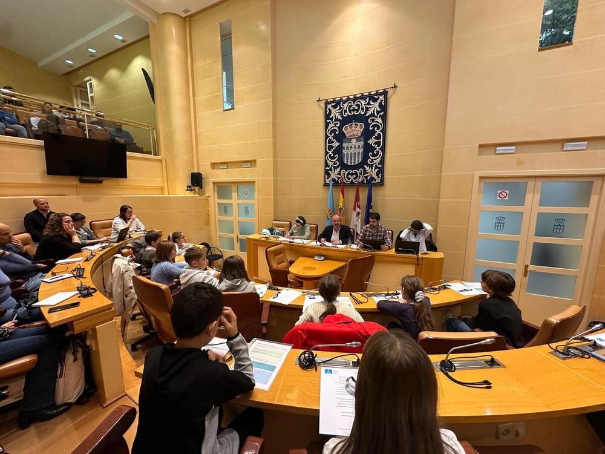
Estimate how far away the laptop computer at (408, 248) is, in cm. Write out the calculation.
Opposite edges: (394, 245), (419, 248)
Physical span parallel to the image plane ≈ 37.2 cm
Apparent span = √((419 − 394)² + (248 − 245)²) = 25 px
Focal length ≈ 240 px
Distance = focal length × physical span ÷ apparent span = 240 × 37.2 ÷ 25 = 357.1 cm
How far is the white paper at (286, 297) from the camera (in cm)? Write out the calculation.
Opposite edges: (270, 300), (302, 293)
Physical span parallel to the image plane ≈ 35.3 cm
Apparent span = √((302 − 270)² + (300 − 293)²) = 33 px
Distance = focal length × physical span ÷ apparent span = 240 × 35.3 ÷ 33 = 256.7 cm
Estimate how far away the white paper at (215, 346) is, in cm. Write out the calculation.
Opposite edges: (202, 348), (229, 350)
Physical span parallel to the image plane ≈ 18.1 cm
Apparent span = √((229 − 202)² + (350 − 348)²) = 27 px
Distance = focal length × physical span ÷ apparent span = 240 × 18.1 ÷ 27 = 160.9 cm
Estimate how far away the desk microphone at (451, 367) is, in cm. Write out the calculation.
Opposite edges: (440, 371), (494, 339)
Physical span parallel to the image plane ≈ 34.2 cm
Apparent span = √((494 − 440)² + (371 − 339)²) = 63 px
Distance = focal length × physical span ÷ apparent span = 240 × 34.2 ÷ 63 = 130.3 cm
